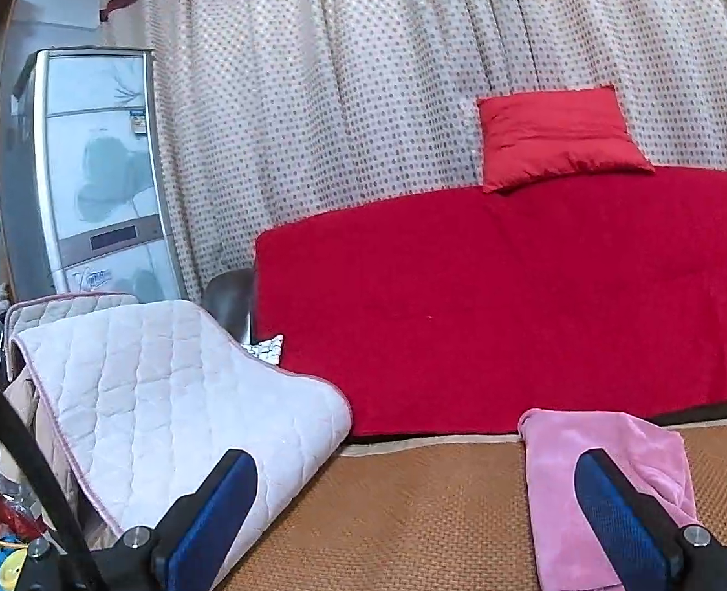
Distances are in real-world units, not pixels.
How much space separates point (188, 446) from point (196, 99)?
1157mm

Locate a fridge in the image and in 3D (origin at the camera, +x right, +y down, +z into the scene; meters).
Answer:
(92, 167), at (-0.897, -0.439, 1.038)

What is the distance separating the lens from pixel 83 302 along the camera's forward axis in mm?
980

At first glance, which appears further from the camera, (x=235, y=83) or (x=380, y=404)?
(x=235, y=83)

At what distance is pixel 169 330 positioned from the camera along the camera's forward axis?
2.932ft

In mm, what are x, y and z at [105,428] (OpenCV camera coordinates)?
(-492, 228, 600)

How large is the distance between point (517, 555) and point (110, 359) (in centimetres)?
81.7

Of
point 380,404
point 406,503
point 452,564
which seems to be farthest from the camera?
point 380,404

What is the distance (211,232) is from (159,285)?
26.2 centimetres

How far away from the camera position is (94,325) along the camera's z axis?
0.738 metres

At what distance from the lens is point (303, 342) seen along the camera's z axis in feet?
3.168

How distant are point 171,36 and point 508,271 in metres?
1.472

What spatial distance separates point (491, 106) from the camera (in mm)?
1030

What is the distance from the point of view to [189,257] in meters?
1.373

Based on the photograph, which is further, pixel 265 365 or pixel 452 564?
pixel 265 365

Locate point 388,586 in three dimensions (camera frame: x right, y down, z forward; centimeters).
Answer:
(2.1, 36.3, 40.3)

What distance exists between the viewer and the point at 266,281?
1.073 metres

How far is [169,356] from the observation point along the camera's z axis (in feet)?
2.716
